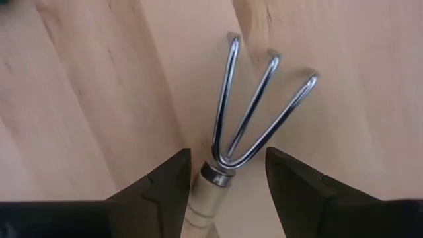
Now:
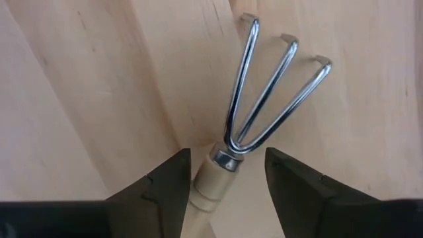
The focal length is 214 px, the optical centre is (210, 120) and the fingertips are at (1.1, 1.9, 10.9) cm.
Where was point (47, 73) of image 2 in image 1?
[81, 102]
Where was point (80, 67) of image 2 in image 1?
[108, 96]
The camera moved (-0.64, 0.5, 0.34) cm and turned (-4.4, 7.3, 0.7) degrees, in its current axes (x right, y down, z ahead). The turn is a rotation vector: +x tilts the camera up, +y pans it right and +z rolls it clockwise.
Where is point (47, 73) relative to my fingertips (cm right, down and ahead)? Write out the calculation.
In image 1: (81, 102)
Lens distortion: small
Without the rotation = (81, 102) rotated by (4.4, -7.3, -0.7) degrees = (39, 85)
Disparity in y = 85 − 73 = 12 px
Pixels from centre = 85 − 120 = -35 px
Depth = (focal length × move down − pixels from centre × move ahead) / disparity = (214 × 0.5 − (-35) × 0.34) / 12 = (107 − (-11.9)) / 12 = 118.9 / 12 = 9.9 cm
Right of the camera = (x − centre x) × depth / focal length = (47 − 210) × 9.9 / 214 = -7.5 cm
Down from the camera = (y − centre y) × depth / focal length = (73 − 120) × 9.9 / 214 = -2.2 cm
From the fingertips = (right, down, depth) − fingertips = (-7.5, -2.2, 9.9) − (1.1, 1.9, 10.9) = (-8.6, -4.1, -1.0) cm
Between the fingers? no
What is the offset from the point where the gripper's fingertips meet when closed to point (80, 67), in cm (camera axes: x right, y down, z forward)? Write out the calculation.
In image 1: (108, 96)
Lens distortion: small, but the parallax is too slight for a reliable depth
Depth ≈ 10.0 cm
Right of the camera = (x − centre x) × depth / focal length = (80 − 210) × 10.0 / 214 = -6.1 cm
Down from the camera = (y − centre y) × depth / focal length = (67 − 120) × 10.0 / 214 = -2.5 cm
From the fingertips = (right, down, depth) − fingertips = (-6.1, -2.5, 10.0) − (1.1, 1.9, 10.9) = (-7.2, -4.4, -0.9) cm
Between the fingers? no
